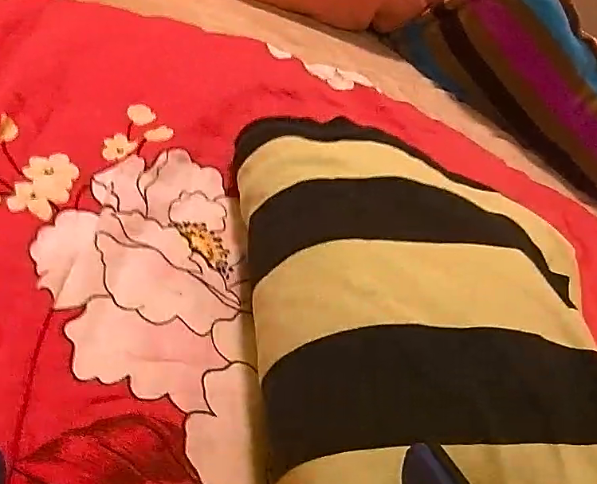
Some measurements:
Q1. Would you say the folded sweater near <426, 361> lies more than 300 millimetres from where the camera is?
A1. no

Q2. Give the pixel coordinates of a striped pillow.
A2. <544, 74>

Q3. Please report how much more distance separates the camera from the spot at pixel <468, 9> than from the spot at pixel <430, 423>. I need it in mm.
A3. 541 millimetres

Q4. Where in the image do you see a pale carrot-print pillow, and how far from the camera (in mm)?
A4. not in view

